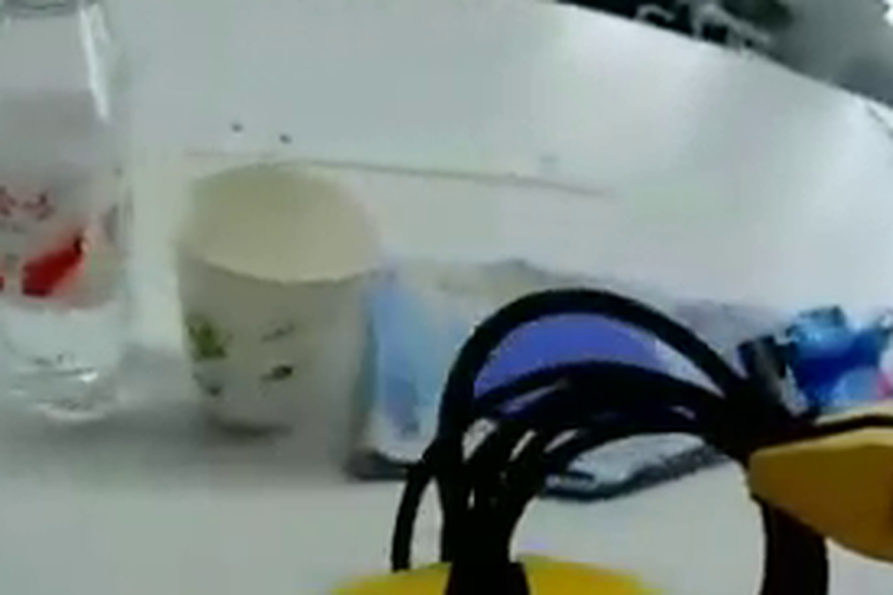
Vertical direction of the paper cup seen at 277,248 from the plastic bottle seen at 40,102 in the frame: down
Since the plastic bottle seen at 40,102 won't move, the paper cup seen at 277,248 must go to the left in the image to meet it.
